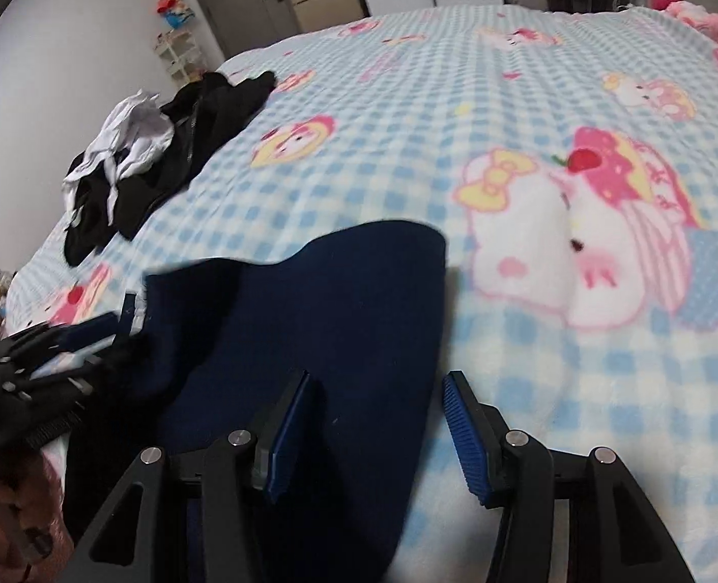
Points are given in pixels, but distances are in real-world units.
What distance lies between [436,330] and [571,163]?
0.593 feet

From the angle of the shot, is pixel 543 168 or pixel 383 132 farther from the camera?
pixel 383 132

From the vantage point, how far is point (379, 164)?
227mm

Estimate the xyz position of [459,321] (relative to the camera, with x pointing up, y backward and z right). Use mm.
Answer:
(-13, -128, 43)

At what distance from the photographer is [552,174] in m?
0.178

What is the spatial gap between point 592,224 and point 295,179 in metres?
0.223

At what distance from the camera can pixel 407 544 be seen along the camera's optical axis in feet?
0.255

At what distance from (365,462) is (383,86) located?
43.9 centimetres

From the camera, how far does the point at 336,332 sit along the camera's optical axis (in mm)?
127

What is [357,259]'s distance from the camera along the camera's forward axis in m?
0.135

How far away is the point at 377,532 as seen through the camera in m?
0.082

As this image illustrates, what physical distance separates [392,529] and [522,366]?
0.075 metres

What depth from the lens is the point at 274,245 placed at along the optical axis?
0.206 m

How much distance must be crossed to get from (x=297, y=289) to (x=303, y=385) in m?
0.057

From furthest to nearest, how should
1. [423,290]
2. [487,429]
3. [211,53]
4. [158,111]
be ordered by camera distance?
[211,53] > [158,111] > [423,290] > [487,429]

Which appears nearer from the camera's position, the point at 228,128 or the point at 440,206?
the point at 440,206

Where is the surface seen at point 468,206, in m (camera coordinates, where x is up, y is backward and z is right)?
(0.053, -0.181, 0.068)

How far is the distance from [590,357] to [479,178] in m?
0.139

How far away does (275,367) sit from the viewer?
0.132 m

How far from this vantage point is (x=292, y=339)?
5.37 inches

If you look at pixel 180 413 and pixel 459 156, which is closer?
pixel 180 413

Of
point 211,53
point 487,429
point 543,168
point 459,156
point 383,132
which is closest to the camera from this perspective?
point 487,429

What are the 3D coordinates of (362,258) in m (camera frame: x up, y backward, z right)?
(0.014, -0.135, 0.001)
